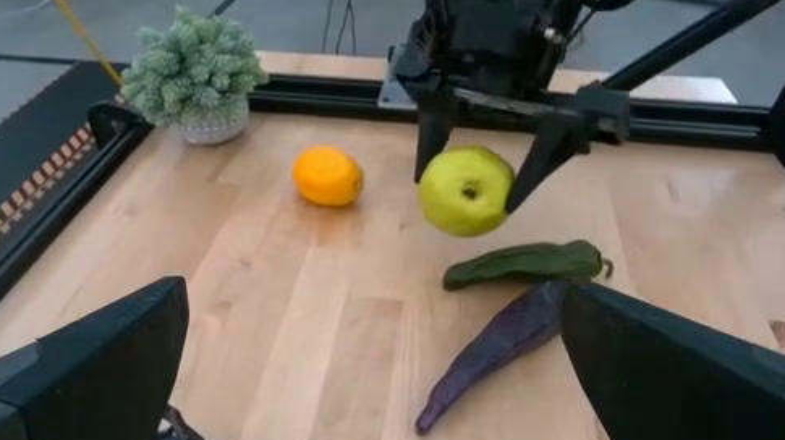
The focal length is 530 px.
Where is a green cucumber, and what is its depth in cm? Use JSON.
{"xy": [525, 262], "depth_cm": 43.0}
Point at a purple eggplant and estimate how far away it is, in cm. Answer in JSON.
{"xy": [489, 348], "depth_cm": 37.8}
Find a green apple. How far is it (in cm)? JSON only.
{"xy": [465, 190], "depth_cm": 39.8}
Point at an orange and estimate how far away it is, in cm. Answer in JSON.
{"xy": [327, 177], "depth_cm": 51.6}
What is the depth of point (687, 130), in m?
0.582
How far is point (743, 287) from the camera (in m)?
0.433
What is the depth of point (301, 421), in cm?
36.5
